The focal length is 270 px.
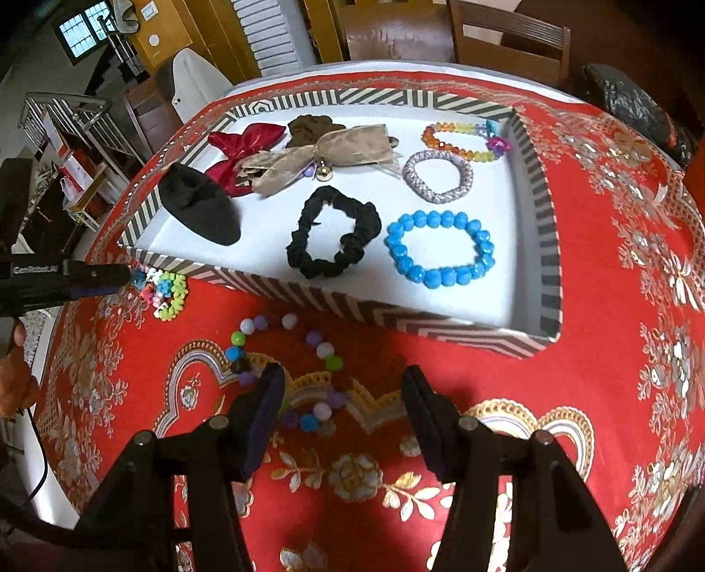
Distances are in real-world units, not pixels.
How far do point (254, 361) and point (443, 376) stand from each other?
106 millimetres

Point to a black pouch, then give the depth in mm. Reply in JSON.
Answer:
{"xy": [201, 208], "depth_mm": 162}

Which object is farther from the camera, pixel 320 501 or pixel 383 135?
pixel 383 135

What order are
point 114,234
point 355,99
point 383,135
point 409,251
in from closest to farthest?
point 409,251 < point 383,135 < point 355,99 < point 114,234

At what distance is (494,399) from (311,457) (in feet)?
0.325

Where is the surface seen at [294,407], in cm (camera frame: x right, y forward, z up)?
(-2.5, 13.5, -5.7)

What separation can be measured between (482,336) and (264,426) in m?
0.097

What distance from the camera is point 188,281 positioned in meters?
0.189

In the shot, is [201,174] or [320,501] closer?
[320,501]

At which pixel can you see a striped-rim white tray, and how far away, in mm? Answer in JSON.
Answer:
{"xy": [440, 323], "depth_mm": 109}

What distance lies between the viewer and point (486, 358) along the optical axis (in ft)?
0.412

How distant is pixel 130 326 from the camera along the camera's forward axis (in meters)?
0.186

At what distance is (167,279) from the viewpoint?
0.595 feet

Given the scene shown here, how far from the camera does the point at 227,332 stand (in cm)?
16.3

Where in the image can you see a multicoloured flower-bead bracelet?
(165,292)

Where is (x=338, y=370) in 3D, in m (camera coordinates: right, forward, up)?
(-0.001, 0.138, -0.036)

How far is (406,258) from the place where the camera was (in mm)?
149

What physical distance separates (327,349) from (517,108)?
37.9 cm

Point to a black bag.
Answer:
(634,106)

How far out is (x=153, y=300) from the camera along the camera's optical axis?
184 mm

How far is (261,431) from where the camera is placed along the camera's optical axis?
8.2 centimetres

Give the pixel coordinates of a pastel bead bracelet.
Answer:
[286, 374]
